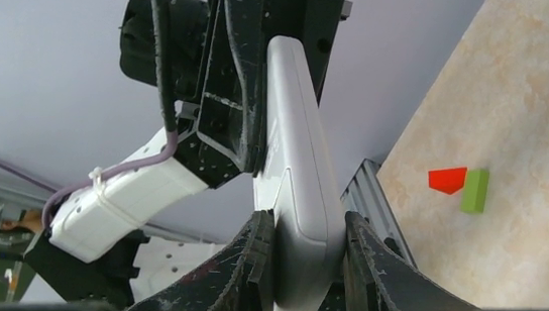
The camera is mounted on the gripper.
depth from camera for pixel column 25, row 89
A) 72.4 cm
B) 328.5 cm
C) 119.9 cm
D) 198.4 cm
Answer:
A)
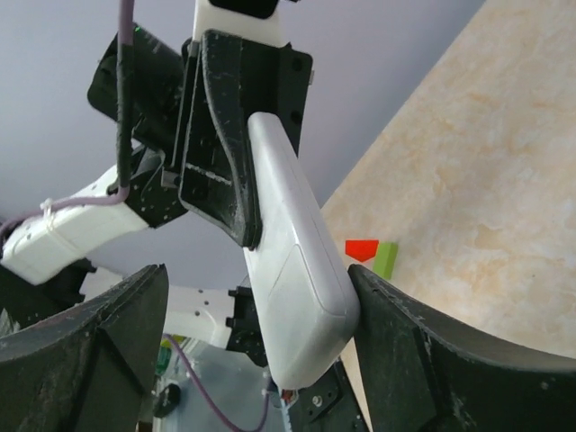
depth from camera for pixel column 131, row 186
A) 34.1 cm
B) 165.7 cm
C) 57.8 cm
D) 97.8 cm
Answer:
A)
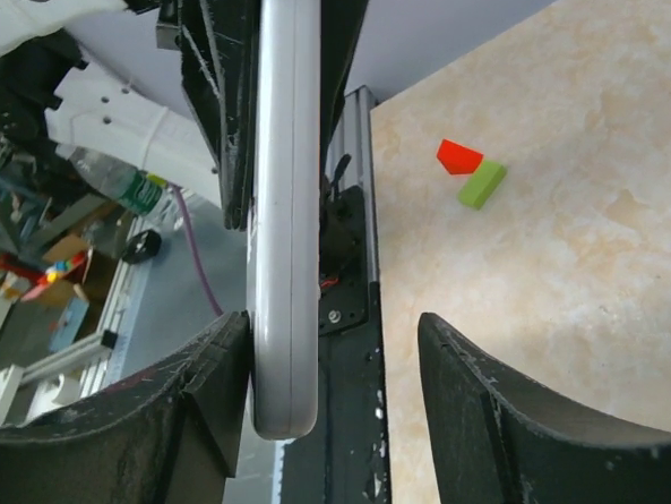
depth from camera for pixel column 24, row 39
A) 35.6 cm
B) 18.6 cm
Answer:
A)
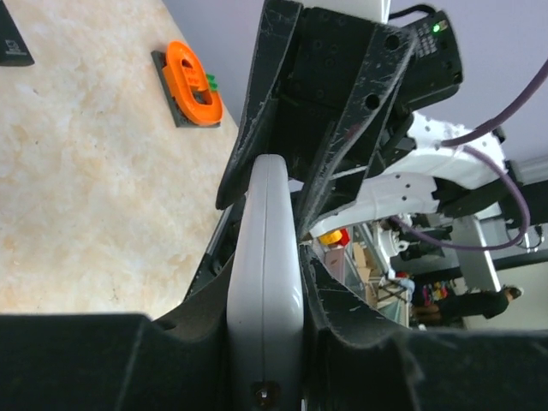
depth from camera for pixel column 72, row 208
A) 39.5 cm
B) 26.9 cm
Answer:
A)
